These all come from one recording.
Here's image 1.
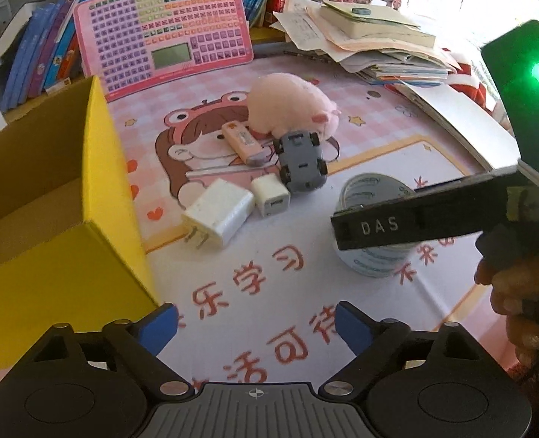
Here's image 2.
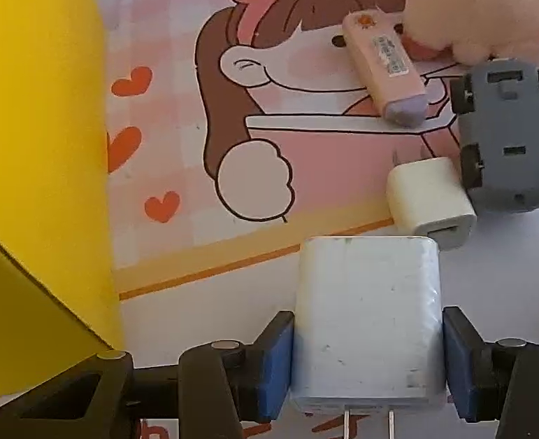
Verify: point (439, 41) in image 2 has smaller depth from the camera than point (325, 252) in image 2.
Nope.
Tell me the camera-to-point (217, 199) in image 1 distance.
Roughly 0.238 m.
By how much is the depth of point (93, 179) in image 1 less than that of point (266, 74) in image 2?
0.139 m.
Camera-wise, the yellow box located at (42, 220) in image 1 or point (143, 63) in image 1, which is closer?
The yellow box located at (42, 220) in image 1.
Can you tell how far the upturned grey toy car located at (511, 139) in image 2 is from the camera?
Roughly 0.177 m.
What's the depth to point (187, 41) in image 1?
Roughly 0.430 m.
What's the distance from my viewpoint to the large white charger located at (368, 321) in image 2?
Roughly 0.138 m.
